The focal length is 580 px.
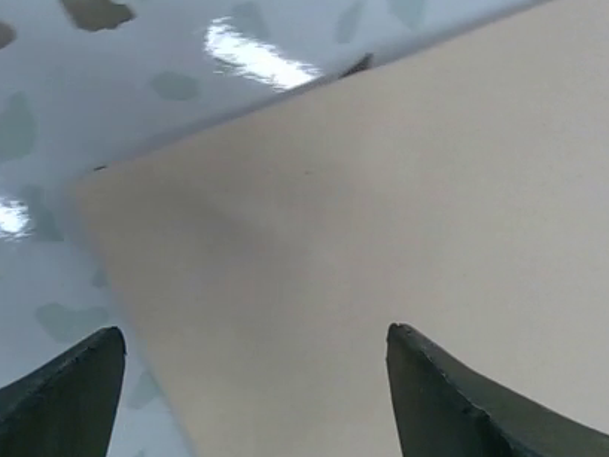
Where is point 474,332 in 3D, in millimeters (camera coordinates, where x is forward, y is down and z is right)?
(233, 42, 68)

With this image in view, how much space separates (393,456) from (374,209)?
110 mm

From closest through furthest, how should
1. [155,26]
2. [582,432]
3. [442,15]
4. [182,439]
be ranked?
[582,432]
[155,26]
[442,15]
[182,439]

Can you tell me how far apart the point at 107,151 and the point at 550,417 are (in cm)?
13.7

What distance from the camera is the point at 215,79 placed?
174 mm

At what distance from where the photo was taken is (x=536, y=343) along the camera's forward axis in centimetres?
24.4

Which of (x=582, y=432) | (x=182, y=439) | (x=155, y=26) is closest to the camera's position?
(x=582, y=432)

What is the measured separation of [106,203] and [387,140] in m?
0.093

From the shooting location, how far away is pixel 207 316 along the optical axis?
0.649ft

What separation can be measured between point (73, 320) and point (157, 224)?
4.2 cm

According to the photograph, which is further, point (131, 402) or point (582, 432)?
point (131, 402)

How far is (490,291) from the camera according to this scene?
0.229 m

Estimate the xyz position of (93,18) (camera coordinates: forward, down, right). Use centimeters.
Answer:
(16.0, -5.8, -5.9)

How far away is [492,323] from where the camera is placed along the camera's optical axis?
0.234 metres

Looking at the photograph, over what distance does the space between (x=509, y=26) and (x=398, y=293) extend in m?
0.100

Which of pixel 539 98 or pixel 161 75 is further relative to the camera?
pixel 539 98

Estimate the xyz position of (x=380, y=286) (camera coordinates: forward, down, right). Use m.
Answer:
(0.214, 0.021, 0.028)

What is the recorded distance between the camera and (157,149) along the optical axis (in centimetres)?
17.6

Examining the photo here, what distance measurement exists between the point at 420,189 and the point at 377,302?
44 mm

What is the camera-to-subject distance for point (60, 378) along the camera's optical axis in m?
0.103

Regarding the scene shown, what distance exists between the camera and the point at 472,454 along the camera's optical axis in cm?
8.5

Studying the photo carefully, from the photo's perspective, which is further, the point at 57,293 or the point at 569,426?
the point at 57,293

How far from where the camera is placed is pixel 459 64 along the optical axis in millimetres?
195
